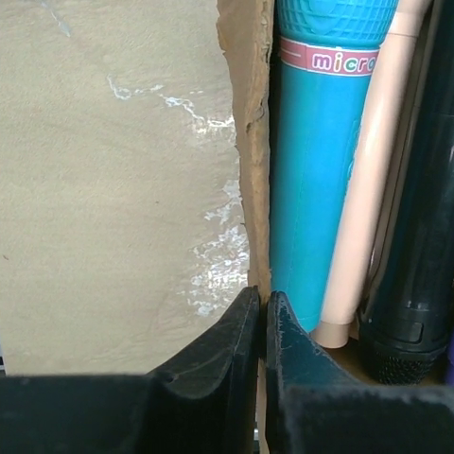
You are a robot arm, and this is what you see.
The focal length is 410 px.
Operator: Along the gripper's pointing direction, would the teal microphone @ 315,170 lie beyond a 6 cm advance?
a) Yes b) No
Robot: b
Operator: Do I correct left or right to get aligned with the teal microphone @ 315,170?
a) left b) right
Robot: b
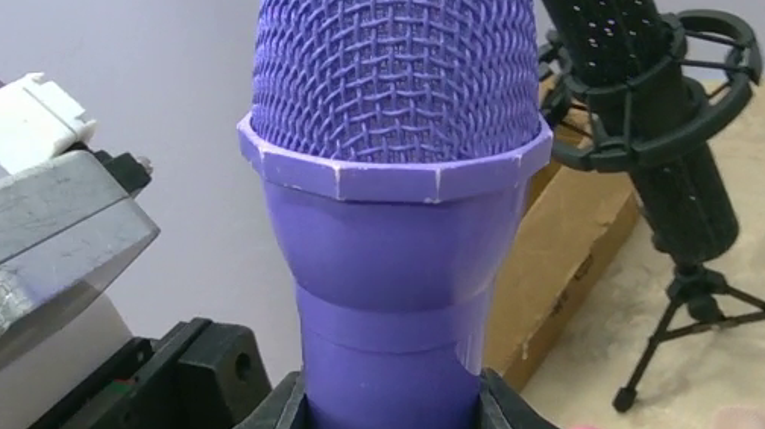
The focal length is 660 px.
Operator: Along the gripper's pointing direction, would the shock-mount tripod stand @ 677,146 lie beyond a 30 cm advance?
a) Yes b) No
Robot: b
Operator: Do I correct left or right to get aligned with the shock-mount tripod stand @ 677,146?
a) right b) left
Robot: a
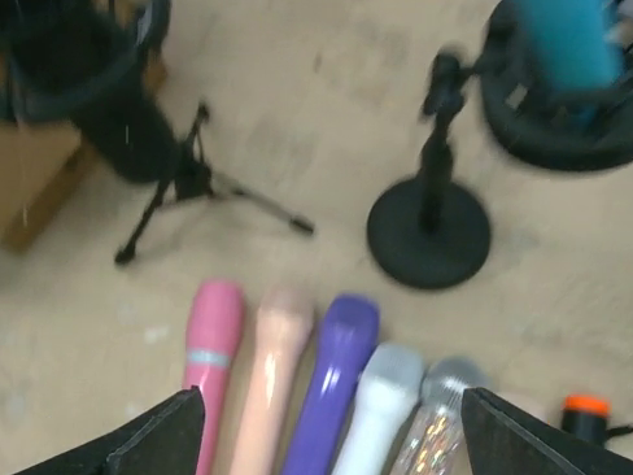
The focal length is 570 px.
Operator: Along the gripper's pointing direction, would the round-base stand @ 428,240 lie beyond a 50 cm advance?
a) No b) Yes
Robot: a
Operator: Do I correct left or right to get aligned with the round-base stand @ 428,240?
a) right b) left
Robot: a
